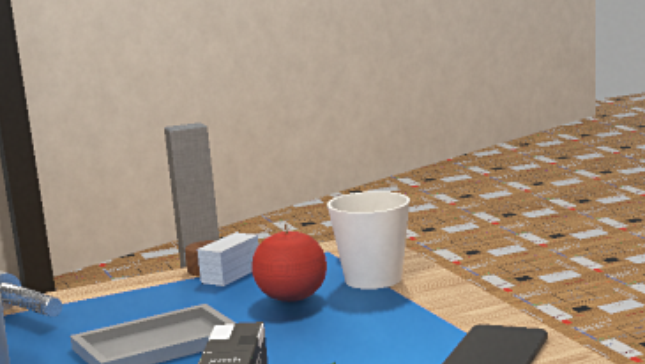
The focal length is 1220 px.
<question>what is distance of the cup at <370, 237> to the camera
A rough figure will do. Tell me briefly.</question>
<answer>Somewhere near 1.2 metres.</answer>
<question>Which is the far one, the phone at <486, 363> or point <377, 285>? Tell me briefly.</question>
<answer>That would be point <377, 285>.</answer>
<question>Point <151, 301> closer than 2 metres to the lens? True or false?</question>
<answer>True.</answer>
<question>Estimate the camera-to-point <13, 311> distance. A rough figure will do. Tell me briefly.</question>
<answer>I'd estimate 1.3 metres.</answer>
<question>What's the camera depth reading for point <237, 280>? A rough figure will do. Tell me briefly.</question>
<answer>It's roughly 1.3 metres from the lens.</answer>
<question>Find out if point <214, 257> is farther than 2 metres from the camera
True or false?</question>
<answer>False.</answer>
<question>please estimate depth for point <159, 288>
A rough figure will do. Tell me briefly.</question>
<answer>Maybe 1.3 metres.</answer>
